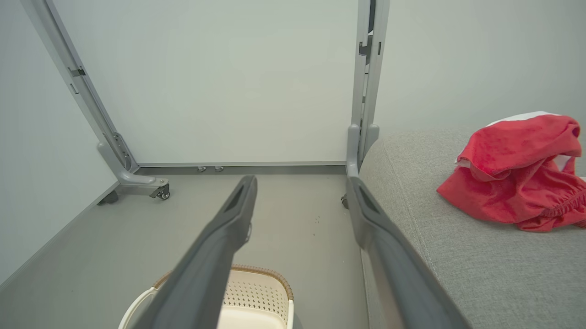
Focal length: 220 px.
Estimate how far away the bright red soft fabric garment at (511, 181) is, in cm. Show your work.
Physical span ≈ 12.4 cm
Opposite edges: (511, 117), (511, 223)
Span in the image = 223 - 117 = 106 px
Distance = focal length · physical span / span in the image = 220 · 12.4 / 106 = 25.7 cm
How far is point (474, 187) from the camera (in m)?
0.270
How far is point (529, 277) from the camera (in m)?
0.214
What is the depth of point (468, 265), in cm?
24.3
